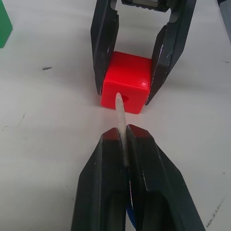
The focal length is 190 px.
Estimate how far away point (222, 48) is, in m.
0.175
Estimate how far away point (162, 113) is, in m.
0.135
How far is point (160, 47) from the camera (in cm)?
11.4
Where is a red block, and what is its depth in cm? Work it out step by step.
Position in the image: (126, 82)
Opposite edges: (104, 78), (150, 88)
Apparent size = sqrt((150 - 104)^2 + (88 - 78)^2) = 47 px
Real size ≈ 2.8 cm
Depth = focal length * real size / apparent size = 190 * 2.8 / 47 = 11.3 cm
